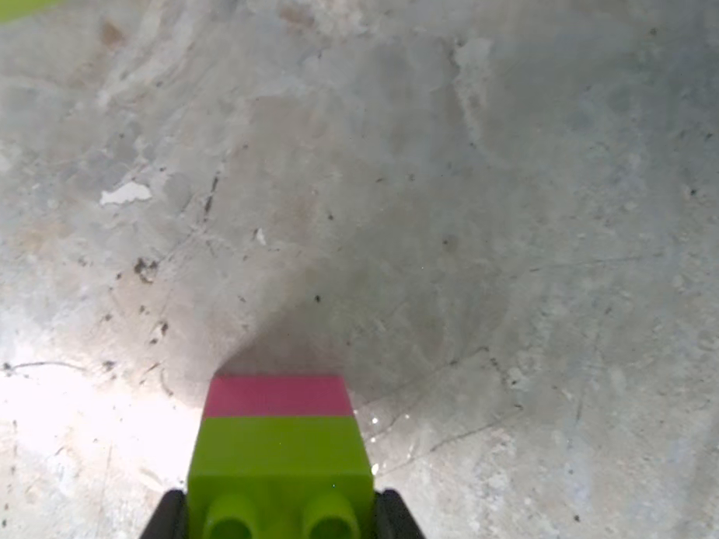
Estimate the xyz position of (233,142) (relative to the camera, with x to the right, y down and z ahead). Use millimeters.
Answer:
(-28, -27, 112)

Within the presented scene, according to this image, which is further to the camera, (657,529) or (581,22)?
(657,529)

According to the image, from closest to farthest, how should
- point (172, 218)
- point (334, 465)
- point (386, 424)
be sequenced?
1. point (334, 465)
2. point (172, 218)
3. point (386, 424)

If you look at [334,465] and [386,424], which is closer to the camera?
[334,465]

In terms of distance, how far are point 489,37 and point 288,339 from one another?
0.077 metres

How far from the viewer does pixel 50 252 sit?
0.110 metres

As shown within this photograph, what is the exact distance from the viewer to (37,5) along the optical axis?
3.75 inches

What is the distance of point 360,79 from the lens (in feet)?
0.375

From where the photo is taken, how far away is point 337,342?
0.127 meters

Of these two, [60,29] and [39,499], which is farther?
[39,499]

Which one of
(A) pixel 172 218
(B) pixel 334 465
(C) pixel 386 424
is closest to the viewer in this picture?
(B) pixel 334 465

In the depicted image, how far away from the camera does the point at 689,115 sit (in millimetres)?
130

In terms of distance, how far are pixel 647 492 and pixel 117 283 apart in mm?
139

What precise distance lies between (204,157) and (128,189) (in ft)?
0.061

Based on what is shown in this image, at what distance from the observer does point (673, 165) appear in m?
0.132

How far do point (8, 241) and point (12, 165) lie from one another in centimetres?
1.6

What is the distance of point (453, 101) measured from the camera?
11.9 centimetres

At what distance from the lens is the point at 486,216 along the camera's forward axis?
12.7 cm

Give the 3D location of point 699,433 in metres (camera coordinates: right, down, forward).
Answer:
(0.081, 0.037, 0.149)

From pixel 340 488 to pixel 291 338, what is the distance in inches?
1.63

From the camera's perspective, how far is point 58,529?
12.5 cm

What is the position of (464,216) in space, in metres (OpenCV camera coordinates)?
(0.023, -0.012, 0.126)

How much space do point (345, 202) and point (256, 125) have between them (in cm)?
2.6
